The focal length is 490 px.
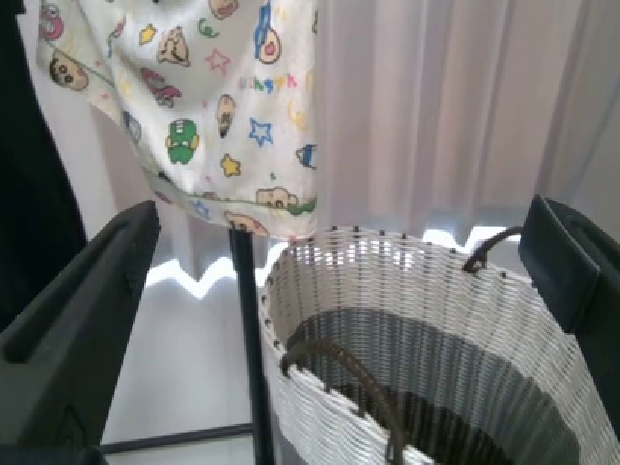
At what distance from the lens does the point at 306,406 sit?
1.532 ft

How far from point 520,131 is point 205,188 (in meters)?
1.169

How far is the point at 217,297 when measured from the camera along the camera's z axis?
1268mm

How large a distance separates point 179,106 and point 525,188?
130.0cm

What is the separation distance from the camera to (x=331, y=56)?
1242 mm

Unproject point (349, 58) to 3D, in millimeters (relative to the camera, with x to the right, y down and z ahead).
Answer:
(101, -447, 1249)

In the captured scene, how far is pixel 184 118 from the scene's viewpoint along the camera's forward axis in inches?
20.41

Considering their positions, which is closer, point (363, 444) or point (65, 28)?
point (363, 444)

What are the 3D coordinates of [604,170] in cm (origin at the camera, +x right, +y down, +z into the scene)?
(77.8, -16.5, 129.5)

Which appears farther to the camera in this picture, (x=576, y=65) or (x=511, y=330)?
(x=576, y=65)

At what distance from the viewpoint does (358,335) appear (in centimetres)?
83.5

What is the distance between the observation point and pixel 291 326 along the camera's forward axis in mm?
704

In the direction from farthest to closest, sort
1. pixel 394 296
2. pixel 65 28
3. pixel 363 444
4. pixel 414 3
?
pixel 414 3, pixel 394 296, pixel 65 28, pixel 363 444

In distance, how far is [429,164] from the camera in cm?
144.3

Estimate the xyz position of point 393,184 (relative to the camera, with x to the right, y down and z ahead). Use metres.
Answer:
(0.251, -0.147, 1.484)

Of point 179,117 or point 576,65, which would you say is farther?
point 576,65

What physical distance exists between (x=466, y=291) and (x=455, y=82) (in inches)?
29.71

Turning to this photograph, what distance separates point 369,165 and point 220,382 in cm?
75.0

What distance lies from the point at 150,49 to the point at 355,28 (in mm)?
831

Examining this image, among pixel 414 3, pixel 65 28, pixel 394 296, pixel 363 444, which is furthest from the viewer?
pixel 414 3

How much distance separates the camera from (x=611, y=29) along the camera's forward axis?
1236 mm

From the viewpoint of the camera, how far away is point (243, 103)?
445 millimetres

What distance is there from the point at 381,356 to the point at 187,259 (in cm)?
72.6
